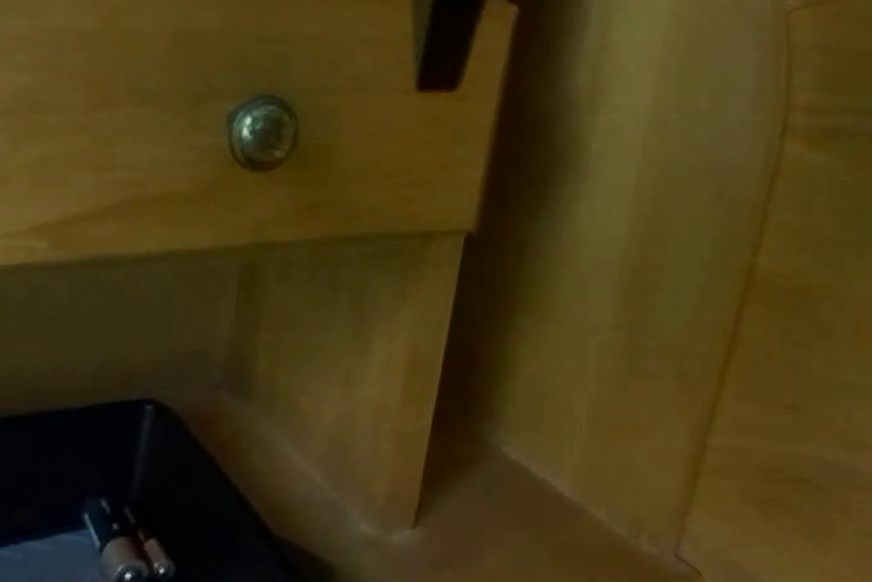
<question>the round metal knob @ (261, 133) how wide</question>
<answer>Best guess: 0.019 m.</answer>
